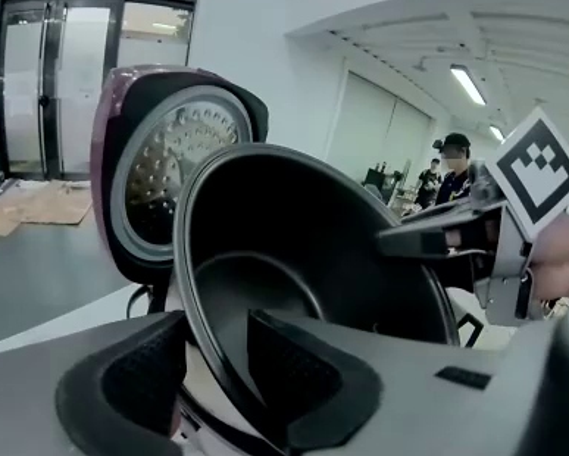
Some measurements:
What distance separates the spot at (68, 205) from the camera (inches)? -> 63.2 inches.
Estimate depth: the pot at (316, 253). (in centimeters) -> 19.1 centimeters.
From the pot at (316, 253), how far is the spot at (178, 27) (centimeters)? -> 320.4 centimeters.
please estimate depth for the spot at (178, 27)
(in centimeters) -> 184.7 centimeters.
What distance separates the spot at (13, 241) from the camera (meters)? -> 0.952 meters.
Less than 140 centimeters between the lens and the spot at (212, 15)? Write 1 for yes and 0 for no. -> 0
